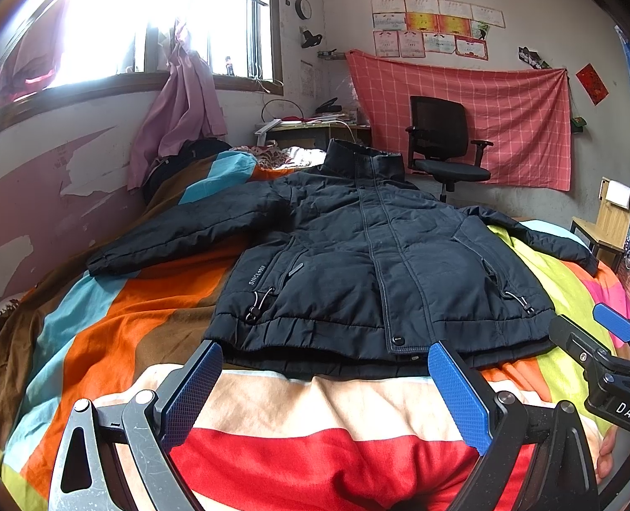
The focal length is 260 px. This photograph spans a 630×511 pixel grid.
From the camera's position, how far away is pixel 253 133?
1.133m

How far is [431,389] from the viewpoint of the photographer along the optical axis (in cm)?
22.0

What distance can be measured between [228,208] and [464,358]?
0.490 meters

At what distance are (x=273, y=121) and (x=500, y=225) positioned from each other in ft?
3.402

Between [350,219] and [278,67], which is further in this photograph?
[278,67]

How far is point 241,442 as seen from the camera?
155mm

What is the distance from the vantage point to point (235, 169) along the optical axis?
65.8cm

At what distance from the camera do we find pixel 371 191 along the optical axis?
0.662 meters

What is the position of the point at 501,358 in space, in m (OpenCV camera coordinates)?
(0.229, 0.125, 0.233)

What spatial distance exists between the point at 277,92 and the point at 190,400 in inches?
60.52

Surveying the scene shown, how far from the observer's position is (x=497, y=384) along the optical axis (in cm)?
20.9

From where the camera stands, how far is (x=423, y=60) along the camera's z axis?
1442mm

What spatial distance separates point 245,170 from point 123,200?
40.2 centimetres

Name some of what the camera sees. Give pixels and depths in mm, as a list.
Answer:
- striped blanket (114, 344): 239 mm

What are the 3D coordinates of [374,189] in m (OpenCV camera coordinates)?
(0.161, -0.184, 0.673)

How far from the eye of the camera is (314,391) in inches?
8.60

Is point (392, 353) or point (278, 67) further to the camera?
point (278, 67)

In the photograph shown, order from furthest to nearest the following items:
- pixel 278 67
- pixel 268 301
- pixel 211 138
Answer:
pixel 278 67, pixel 211 138, pixel 268 301
